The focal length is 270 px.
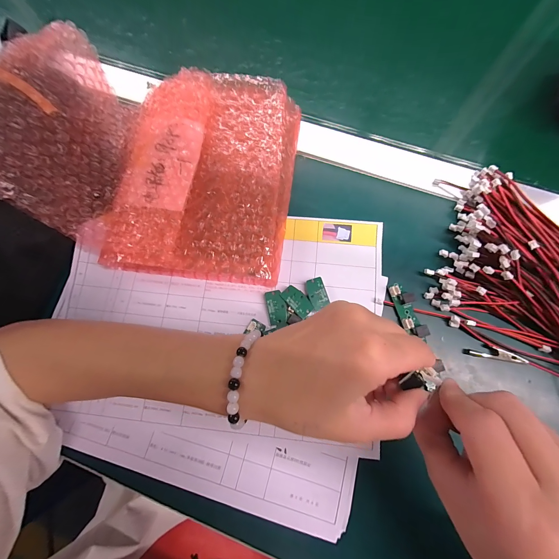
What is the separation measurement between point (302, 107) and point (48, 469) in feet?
1.345

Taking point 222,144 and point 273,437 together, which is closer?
point 273,437

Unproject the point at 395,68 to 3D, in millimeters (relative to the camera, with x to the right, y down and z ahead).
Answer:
(145, -263, 332)

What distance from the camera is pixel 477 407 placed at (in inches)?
4.94

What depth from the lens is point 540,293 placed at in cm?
22.6

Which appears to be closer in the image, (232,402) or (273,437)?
(232,402)

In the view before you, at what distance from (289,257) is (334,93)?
0.209 meters

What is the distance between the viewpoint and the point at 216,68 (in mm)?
324

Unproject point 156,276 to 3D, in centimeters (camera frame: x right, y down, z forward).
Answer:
(-11.9, -0.3, 25.7)

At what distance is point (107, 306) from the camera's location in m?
0.251

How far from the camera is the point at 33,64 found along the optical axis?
0.231 m

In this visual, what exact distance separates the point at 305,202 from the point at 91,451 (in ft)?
0.963

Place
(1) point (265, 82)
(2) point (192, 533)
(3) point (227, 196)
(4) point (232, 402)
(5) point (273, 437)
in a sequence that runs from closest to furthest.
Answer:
(4) point (232, 402) → (5) point (273, 437) → (3) point (227, 196) → (1) point (265, 82) → (2) point (192, 533)

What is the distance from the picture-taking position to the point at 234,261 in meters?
0.235

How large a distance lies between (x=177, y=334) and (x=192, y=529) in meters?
0.307

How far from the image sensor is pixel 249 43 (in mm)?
333

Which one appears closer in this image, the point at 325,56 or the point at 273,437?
the point at 273,437

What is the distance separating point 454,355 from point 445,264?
8.3 centimetres

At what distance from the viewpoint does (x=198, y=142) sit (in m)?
0.252

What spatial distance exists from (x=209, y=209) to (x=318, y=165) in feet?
0.419

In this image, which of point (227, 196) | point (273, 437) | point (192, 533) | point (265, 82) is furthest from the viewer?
point (192, 533)

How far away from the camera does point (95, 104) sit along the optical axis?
0.276m

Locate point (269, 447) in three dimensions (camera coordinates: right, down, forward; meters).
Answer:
(-0.009, 0.139, 0.221)
